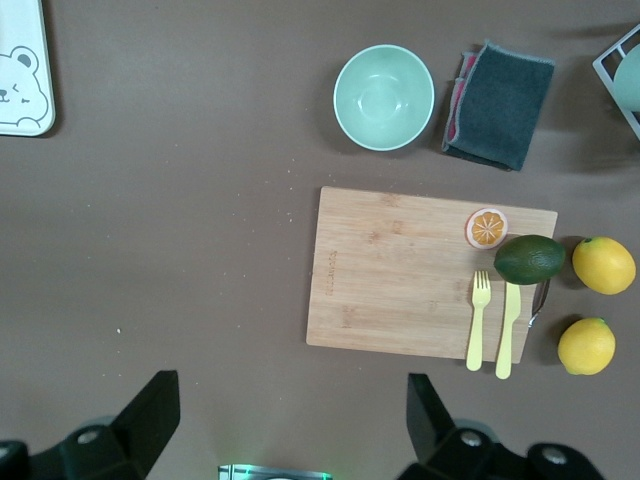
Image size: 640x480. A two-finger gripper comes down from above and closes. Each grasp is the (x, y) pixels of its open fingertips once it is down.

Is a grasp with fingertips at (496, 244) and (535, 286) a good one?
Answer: Yes

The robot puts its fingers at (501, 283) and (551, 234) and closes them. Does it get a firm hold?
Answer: Yes

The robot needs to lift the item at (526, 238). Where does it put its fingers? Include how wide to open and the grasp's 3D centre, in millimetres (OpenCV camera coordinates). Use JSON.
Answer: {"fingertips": [[500, 281], [553, 235]], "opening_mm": 90, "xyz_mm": [273, 23, 515]}

